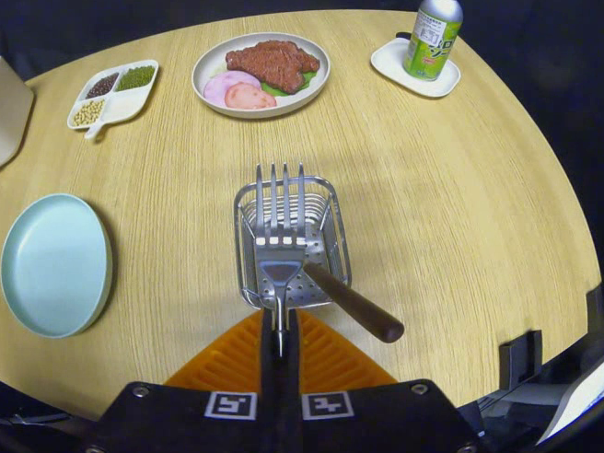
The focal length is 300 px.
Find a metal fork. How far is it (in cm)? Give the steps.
Location: (279, 241)
Edge pixels: (255, 260), (303, 260)
Size in pixels = 303 - 255 = 48 px
True size ≈ 2.4 cm
Depth = focal length · true size / size in pixels = 300 · 2.4 / 48 = 15.0 cm
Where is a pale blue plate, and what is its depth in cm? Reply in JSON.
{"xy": [54, 262], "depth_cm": 30.0}
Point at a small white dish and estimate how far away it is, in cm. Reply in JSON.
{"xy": [210, 66], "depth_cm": 43.2}
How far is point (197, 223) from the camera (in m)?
0.32
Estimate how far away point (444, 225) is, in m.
0.29
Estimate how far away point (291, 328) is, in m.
0.12
